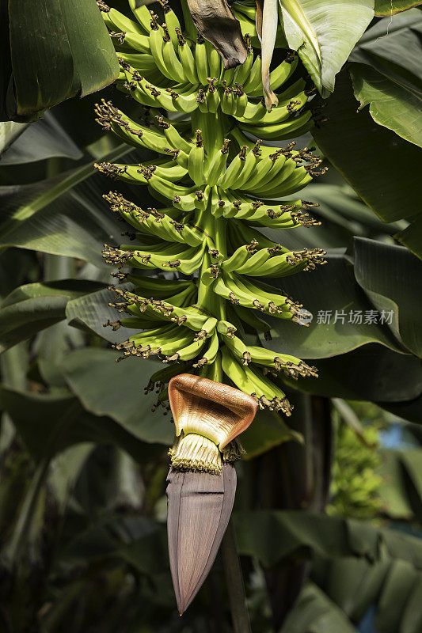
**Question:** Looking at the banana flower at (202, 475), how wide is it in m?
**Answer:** 0.09

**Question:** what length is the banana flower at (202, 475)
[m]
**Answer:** 0.31

